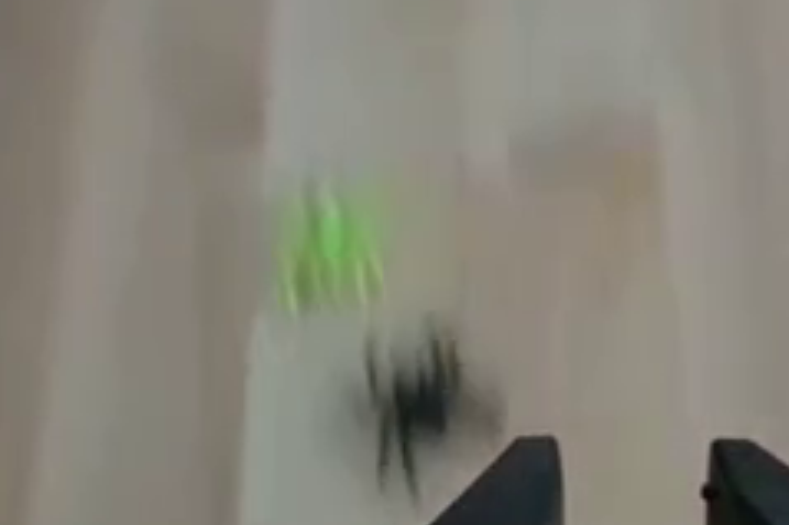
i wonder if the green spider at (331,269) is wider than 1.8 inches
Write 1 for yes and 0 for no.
0

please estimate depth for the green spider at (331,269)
The camera is 233 millimetres from the green spider at (331,269).

